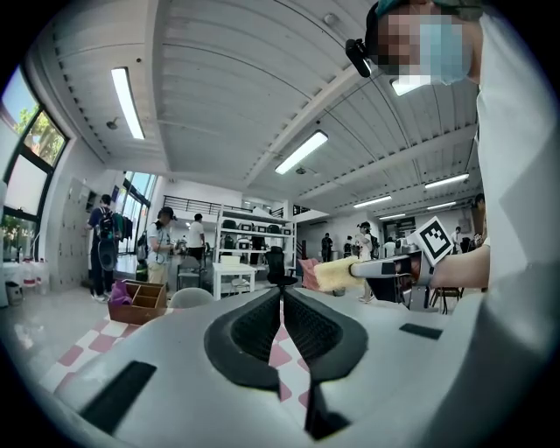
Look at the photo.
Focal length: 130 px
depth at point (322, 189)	3.617 meters
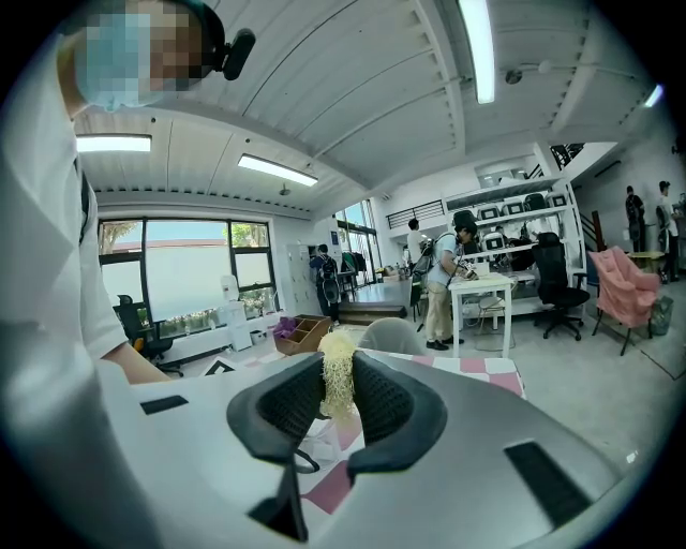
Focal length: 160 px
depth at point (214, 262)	2.813 meters
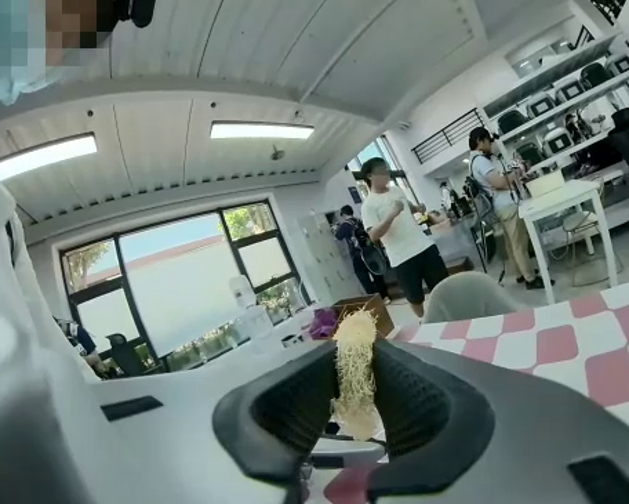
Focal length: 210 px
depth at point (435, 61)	1.831 meters
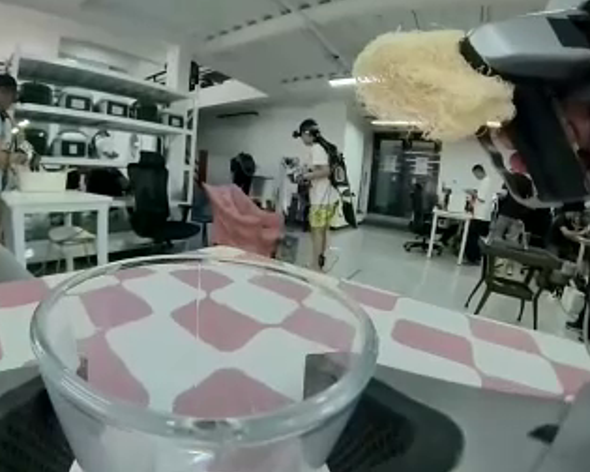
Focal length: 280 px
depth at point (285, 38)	3.290 meters
